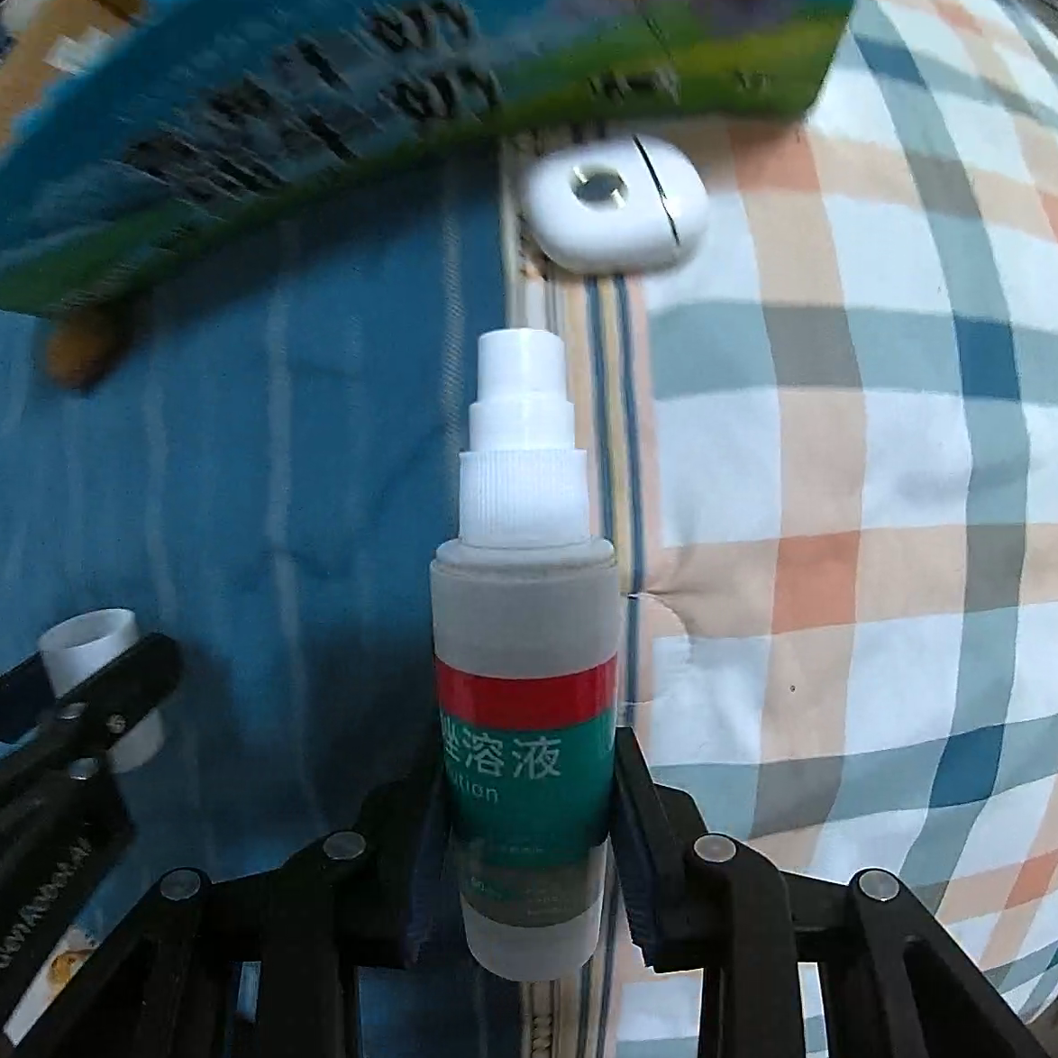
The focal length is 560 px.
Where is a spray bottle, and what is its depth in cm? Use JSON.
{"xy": [524, 586], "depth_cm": 8.2}
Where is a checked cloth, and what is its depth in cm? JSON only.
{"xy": [894, 443], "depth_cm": 12.7}
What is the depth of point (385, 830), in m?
0.08
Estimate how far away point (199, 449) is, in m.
0.16
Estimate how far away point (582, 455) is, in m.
0.09
